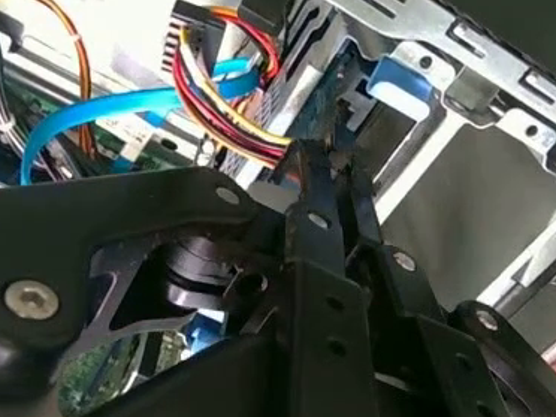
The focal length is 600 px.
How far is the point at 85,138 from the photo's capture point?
0.275 metres

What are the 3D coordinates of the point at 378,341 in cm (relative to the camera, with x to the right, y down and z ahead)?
(1.9, 2.5, 11.1)

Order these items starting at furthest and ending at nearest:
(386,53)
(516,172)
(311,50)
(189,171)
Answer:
(516,172)
(311,50)
(386,53)
(189,171)

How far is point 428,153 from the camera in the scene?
6.52 inches

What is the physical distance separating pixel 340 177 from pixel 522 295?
67 millimetres

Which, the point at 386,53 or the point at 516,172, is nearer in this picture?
the point at 386,53

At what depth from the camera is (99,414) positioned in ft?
0.213

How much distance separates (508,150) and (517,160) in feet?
0.036

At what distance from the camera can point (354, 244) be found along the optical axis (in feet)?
0.425

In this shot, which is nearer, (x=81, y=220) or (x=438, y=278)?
(x=81, y=220)

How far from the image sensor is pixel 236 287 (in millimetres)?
108

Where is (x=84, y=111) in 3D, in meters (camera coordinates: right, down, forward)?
(-0.064, -0.032, 0.197)

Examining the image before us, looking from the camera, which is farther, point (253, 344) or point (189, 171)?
point (189, 171)

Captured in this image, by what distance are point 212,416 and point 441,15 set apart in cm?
10.3

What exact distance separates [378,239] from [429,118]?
0.166 feet

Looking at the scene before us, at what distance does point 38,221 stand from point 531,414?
0.087 metres

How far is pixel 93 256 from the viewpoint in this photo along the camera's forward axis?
8.3cm

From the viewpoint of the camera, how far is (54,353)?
68mm

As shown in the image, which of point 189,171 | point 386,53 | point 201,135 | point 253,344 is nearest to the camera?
point 253,344

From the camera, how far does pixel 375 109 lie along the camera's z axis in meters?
0.163

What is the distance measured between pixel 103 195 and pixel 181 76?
0.253 ft

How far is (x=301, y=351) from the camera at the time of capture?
77 mm

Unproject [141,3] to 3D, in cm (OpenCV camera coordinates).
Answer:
(-6.8, -10.2, 29.8)
